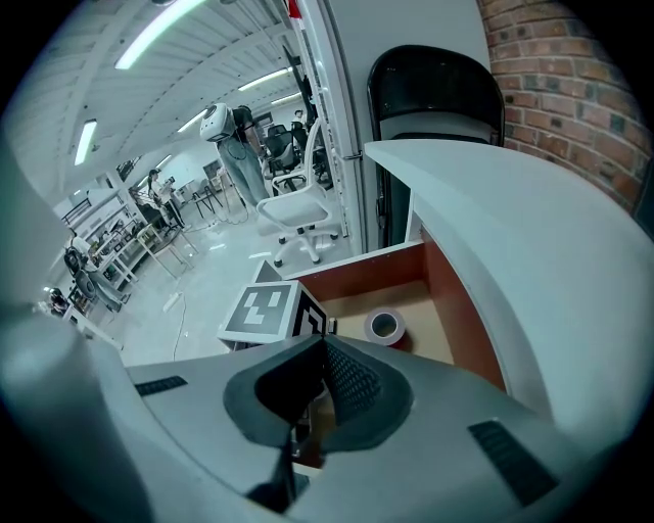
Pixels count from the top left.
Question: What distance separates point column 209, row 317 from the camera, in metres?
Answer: 1.114 metres

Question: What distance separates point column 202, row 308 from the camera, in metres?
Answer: 1.204 metres

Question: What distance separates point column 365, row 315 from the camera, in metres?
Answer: 0.285 metres

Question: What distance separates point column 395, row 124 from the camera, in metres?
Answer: 0.309 metres

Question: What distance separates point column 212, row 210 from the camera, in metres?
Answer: 3.000 metres

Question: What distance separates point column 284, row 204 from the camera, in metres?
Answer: 0.781 metres

